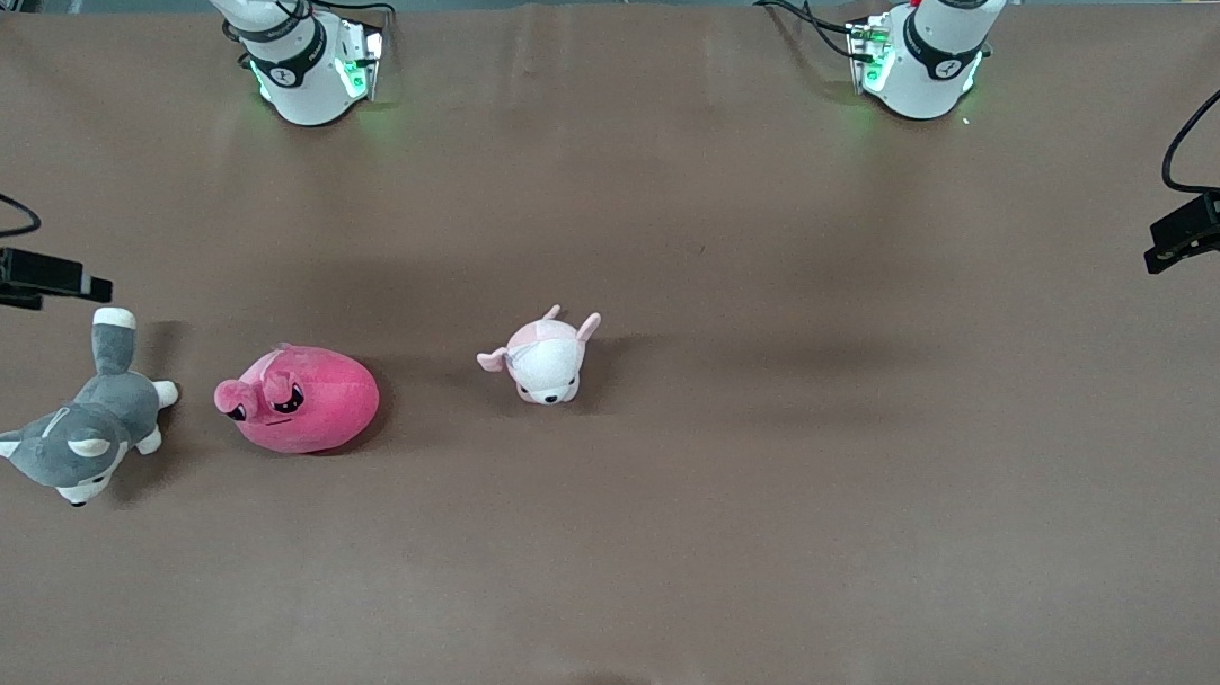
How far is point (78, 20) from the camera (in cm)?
137.8
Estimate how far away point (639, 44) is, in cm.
133.7
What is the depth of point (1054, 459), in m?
1.067
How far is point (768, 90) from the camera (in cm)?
130.5
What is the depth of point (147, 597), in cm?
101.8
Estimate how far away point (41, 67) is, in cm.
132.9
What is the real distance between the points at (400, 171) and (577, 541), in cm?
68.1
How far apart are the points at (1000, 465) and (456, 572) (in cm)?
78.7
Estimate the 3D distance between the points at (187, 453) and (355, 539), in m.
0.291
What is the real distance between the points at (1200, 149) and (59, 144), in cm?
195.3
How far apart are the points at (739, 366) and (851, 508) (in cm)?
25.8
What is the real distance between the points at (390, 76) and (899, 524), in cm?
112.6
